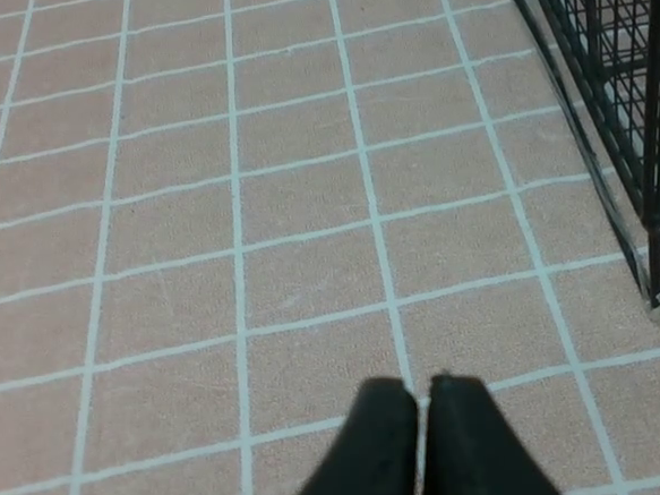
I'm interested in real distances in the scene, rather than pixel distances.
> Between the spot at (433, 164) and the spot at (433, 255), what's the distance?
Best guess: 0.046 m.
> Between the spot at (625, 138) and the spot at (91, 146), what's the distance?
Best guess: 0.216 m.
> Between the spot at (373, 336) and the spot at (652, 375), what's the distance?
Best guess: 0.083 m.
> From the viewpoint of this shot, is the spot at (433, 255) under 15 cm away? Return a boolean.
false
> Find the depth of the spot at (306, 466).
I'd estimate 0.284 m.
